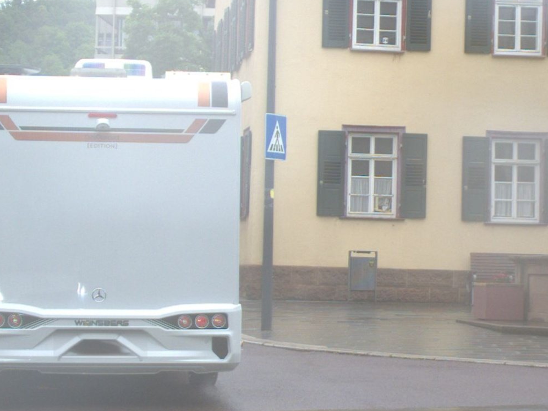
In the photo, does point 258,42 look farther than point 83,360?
Yes

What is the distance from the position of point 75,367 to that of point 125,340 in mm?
433

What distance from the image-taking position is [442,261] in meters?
34.3

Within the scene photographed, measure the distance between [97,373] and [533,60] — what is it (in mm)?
21461

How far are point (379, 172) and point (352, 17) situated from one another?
5.69 meters

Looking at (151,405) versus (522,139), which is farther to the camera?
(522,139)

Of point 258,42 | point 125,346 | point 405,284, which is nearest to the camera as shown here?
point 125,346

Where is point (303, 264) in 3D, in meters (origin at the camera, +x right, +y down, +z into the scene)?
(0.54, 1.05, 34.02)

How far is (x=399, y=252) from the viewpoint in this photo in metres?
34.2

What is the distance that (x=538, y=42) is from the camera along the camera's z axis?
34724 mm

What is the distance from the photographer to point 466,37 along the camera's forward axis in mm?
34508

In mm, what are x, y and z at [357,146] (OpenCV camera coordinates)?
(1518, -1074, 34198)

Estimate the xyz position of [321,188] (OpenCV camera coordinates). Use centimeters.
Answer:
(85, -30, 3415)

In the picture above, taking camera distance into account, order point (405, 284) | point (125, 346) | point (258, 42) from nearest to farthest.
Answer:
point (125, 346) < point (405, 284) < point (258, 42)

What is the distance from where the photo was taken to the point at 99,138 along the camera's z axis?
1454 cm

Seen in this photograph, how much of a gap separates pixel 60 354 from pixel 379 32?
2774 cm

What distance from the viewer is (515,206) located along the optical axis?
3464 cm

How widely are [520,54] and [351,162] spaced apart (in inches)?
146

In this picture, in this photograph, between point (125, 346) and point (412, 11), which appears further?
point (412, 11)

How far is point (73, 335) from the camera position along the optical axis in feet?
47.3

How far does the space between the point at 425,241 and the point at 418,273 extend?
60 centimetres

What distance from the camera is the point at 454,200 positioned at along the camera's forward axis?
34354mm

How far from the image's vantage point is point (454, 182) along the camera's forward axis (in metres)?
34.4
